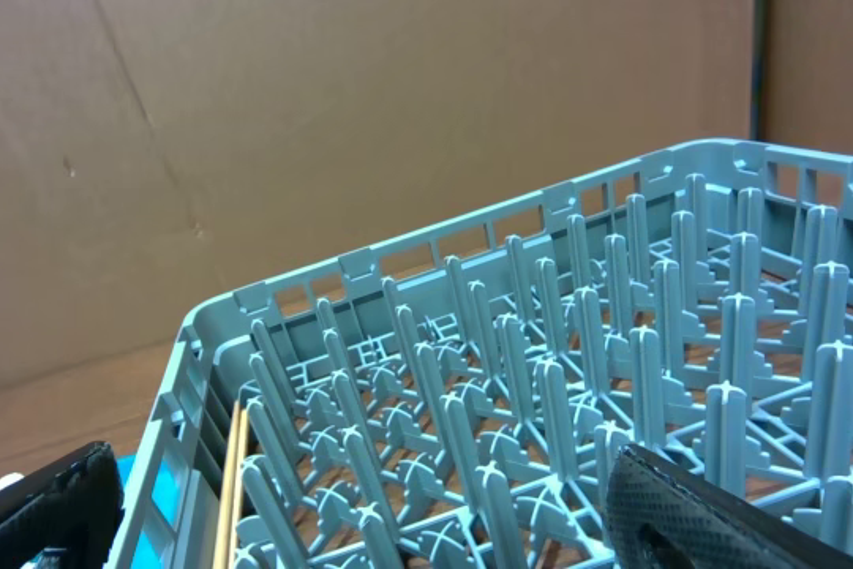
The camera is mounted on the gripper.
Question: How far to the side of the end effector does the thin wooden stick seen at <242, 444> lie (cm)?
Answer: Left by 8.4 centimeters

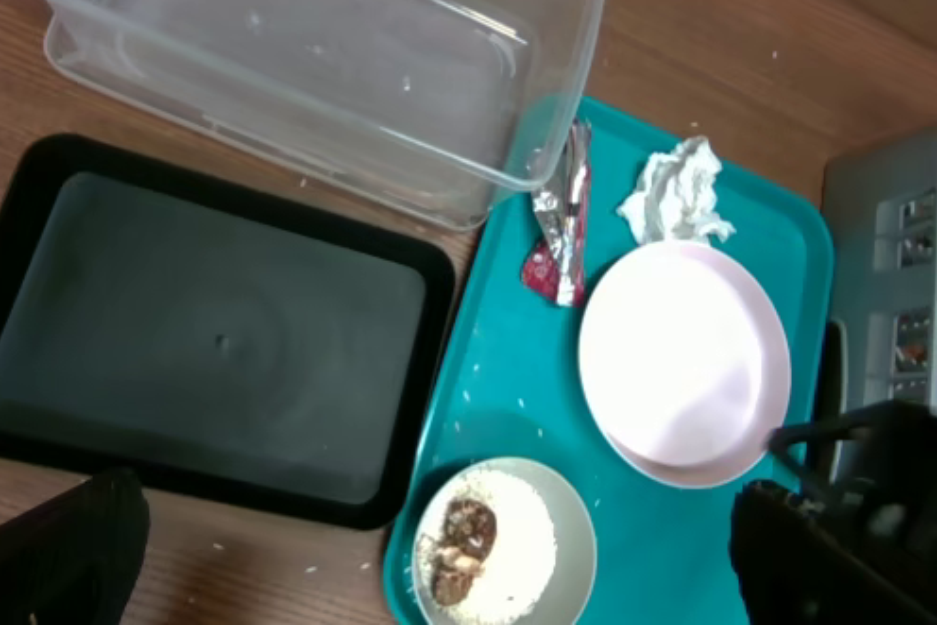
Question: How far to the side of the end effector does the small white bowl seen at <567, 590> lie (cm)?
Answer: Right by 8.2 centimeters

